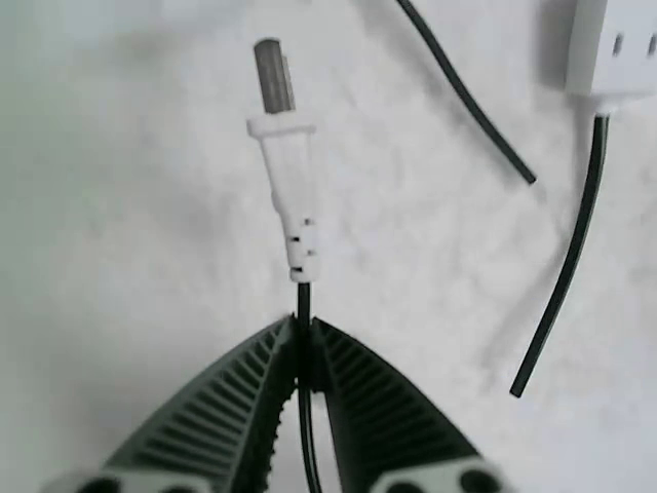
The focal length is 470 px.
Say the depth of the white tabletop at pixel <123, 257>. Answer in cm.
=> 21.4 centimeters
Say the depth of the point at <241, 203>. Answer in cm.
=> 20.1 centimeters
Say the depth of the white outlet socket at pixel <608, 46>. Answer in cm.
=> 17.0 centimeters
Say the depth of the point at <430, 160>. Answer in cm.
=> 19.3 centimeters
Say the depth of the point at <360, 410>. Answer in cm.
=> 9.8 centimeters
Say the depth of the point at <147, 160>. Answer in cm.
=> 19.5 centimeters
